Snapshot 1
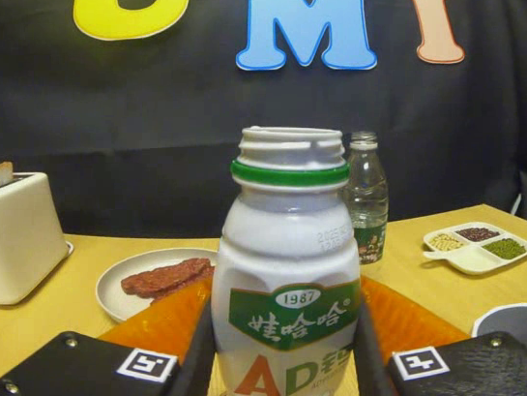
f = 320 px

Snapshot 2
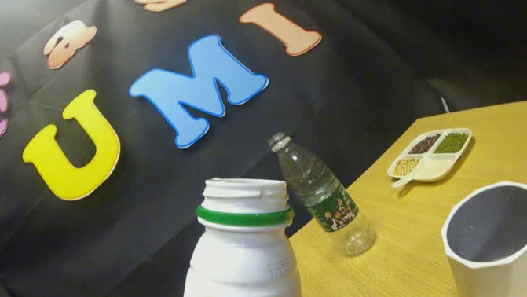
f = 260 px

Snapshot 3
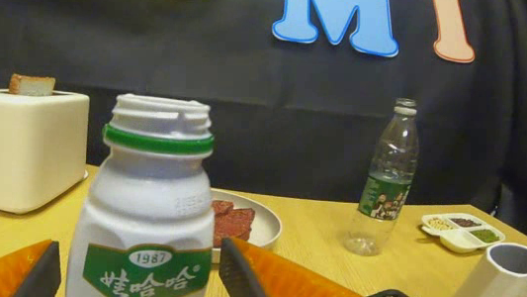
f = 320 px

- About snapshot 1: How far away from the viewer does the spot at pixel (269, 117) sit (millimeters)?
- About 654 mm
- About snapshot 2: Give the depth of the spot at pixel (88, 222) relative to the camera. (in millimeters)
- About 555 mm
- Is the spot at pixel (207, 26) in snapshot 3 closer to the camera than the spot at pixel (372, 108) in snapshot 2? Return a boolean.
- True
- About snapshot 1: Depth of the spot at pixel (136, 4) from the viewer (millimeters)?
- About 522 mm
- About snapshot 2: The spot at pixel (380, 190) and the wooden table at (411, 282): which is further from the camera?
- The spot at pixel (380, 190)
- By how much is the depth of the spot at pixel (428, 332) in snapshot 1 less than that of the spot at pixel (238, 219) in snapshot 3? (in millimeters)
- 314 mm
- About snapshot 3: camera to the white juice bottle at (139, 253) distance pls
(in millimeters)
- About 95 mm
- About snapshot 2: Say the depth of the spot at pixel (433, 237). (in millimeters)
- About 265 mm
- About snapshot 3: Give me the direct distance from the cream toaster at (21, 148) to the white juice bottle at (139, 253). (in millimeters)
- About 288 mm
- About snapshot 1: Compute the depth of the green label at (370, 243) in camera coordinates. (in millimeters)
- About 340 mm
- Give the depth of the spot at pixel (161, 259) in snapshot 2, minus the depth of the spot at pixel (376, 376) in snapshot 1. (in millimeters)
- 497 mm
